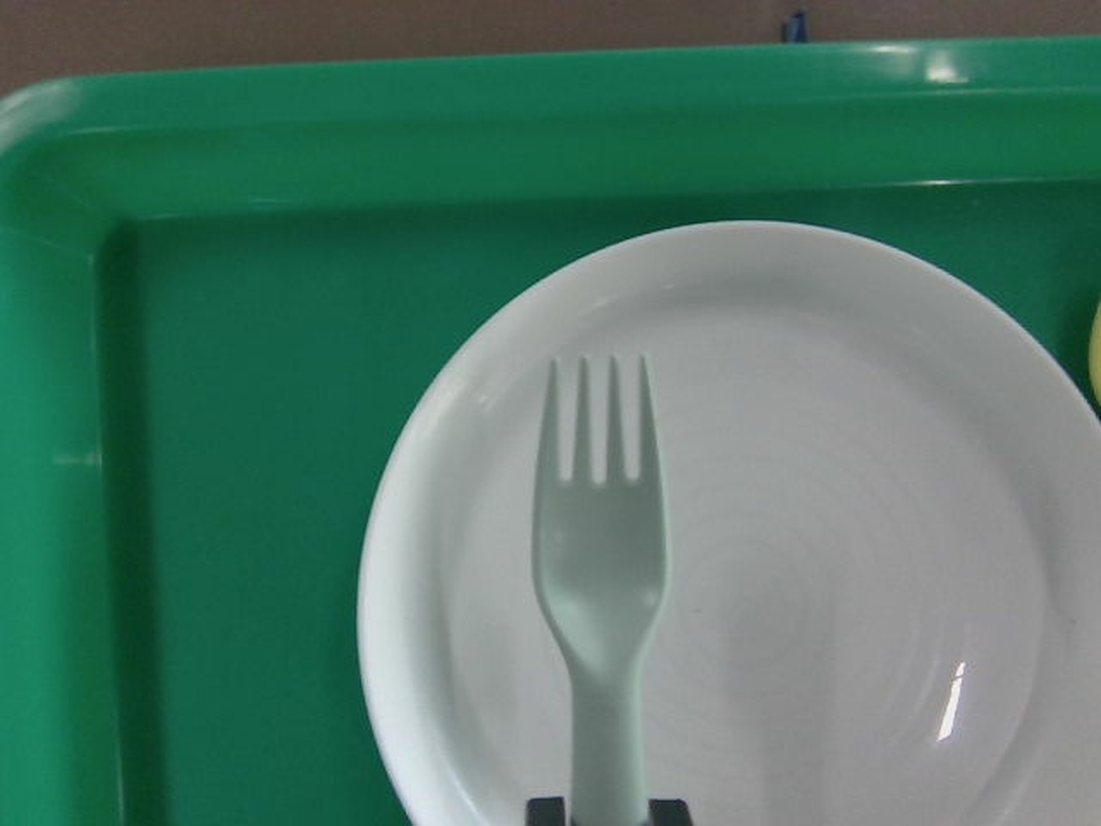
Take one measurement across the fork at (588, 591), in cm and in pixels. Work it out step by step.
True size: about 2.9 cm
Edges: (535, 591), (663, 591)
Size in pixels = 663 - 535 = 128 px
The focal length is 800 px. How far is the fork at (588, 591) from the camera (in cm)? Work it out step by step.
Distance from the camera = focal length * true size / size in pixels = 800 * 2.9 / 128 = 18.1 cm
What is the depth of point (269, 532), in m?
0.207
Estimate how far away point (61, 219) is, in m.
0.194
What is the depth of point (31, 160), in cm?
17.7
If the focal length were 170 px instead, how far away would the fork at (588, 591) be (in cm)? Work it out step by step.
Distance from the camera = focal length * true size / size in pixels = 170 * 2.9 / 128 = 3.9 cm
